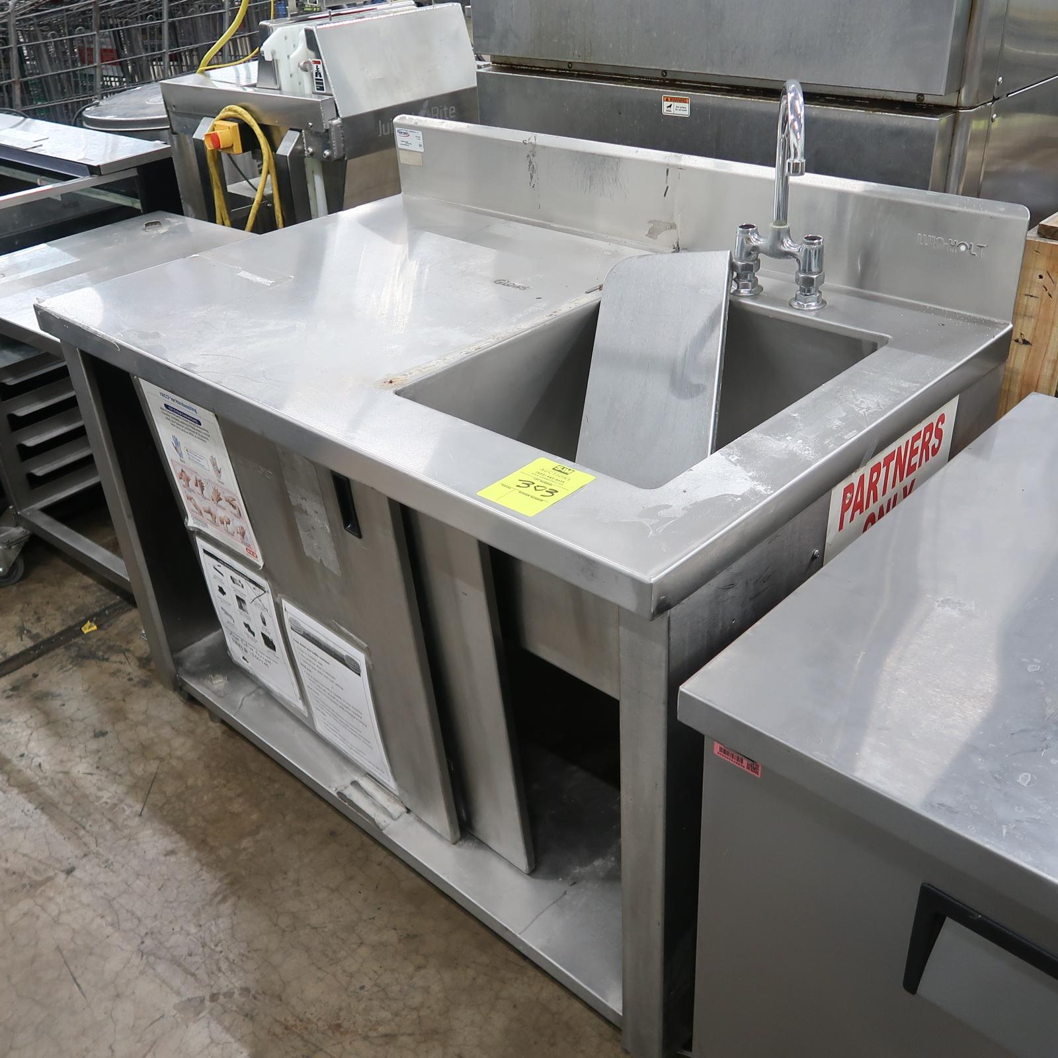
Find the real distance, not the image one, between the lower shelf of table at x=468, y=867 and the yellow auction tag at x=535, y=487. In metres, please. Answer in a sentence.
The vector from the lower shelf of table at x=468, y=867 to the yellow auction tag at x=535, y=487 has a length of 0.80m.
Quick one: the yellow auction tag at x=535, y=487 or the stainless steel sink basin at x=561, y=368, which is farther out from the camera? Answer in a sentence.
In terms of distance to the camera, between the stainless steel sink basin at x=561, y=368 and the yellow auction tag at x=535, y=487 the larger belongs to the stainless steel sink basin.
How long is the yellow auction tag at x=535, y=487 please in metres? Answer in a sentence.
The span of the yellow auction tag at x=535, y=487 along its longest direction is 0.14m.
